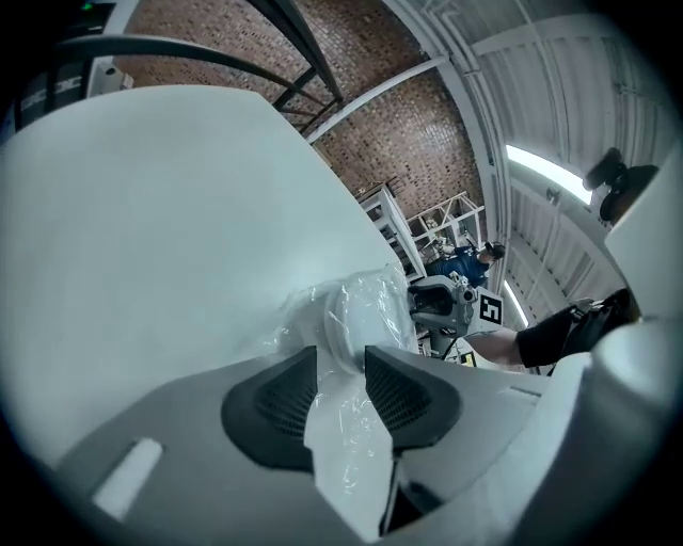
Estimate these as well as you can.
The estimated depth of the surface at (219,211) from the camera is 10.0cm.
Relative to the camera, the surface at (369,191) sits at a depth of 252.4cm.
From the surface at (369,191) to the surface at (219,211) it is 279.2cm.
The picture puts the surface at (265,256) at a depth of 12.4cm.
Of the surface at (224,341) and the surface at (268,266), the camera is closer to the surface at (224,341).
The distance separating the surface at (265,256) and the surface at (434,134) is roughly 299.3cm.
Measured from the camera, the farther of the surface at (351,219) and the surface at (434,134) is the surface at (434,134).
